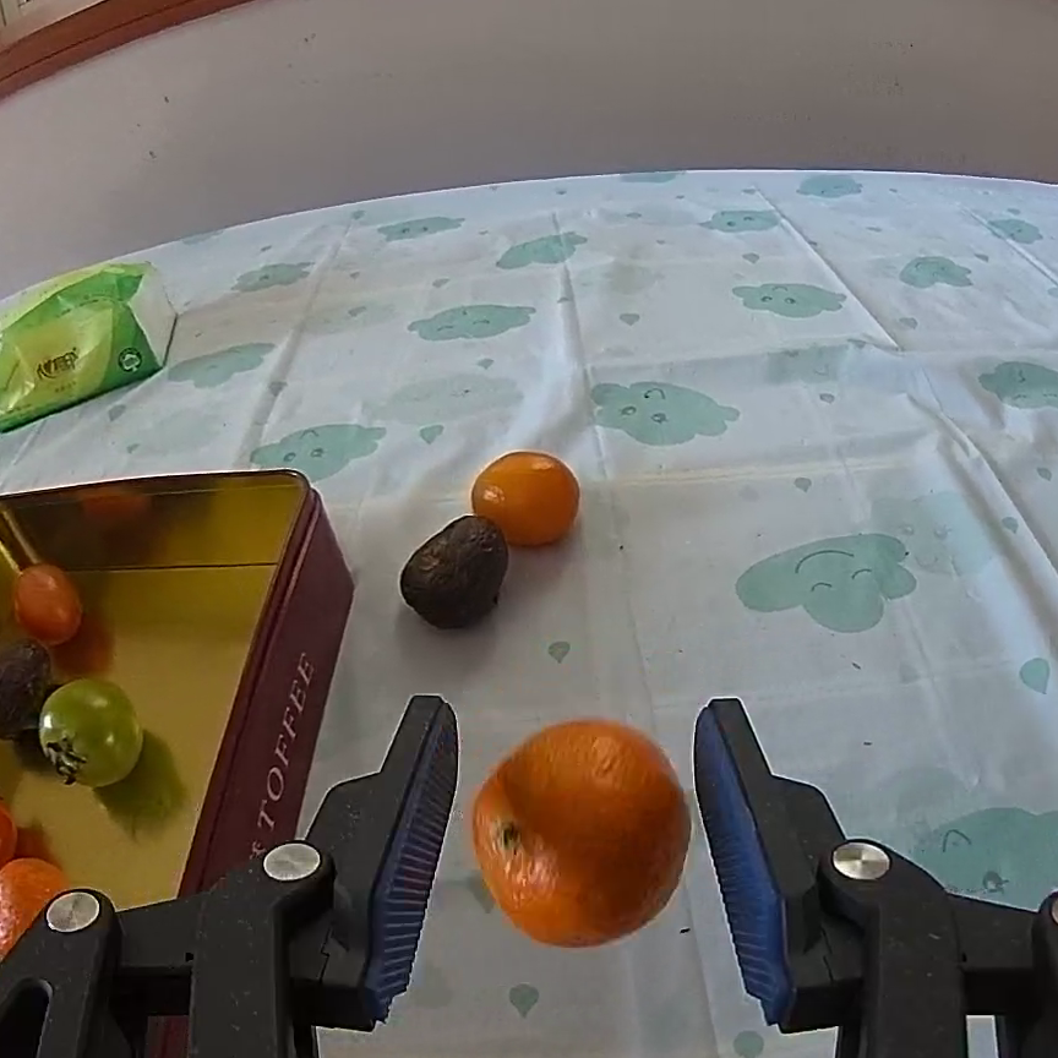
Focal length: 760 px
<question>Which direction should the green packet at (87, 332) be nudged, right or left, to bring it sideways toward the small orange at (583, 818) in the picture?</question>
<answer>Right</answer>
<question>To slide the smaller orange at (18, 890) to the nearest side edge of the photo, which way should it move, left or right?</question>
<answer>Left</answer>
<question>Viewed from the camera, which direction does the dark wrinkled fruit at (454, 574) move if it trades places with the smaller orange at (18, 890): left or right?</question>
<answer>Left</answer>
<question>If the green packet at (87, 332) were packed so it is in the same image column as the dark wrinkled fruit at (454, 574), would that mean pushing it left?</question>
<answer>No</answer>
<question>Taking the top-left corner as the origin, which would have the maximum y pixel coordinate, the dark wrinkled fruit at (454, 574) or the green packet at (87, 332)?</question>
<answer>The dark wrinkled fruit</answer>
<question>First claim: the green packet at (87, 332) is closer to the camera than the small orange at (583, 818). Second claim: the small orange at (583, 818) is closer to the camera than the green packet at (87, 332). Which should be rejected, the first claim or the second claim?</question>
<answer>The first claim</answer>
